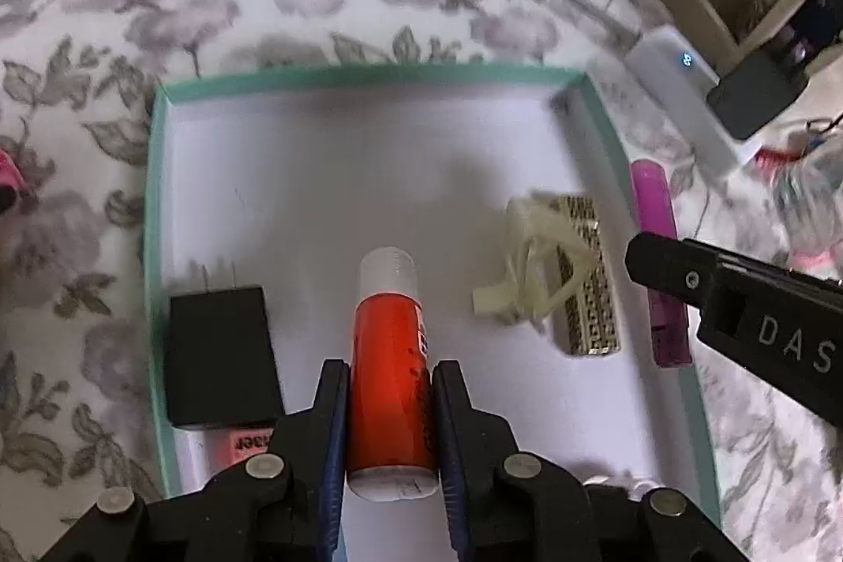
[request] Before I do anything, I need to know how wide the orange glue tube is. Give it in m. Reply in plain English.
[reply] It's about 0.02 meters across.
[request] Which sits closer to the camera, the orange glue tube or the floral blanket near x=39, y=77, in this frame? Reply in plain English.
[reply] It looks like the orange glue tube is nearer.
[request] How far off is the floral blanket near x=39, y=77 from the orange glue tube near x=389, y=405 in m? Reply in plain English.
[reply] Estimated: 0.28 meters.
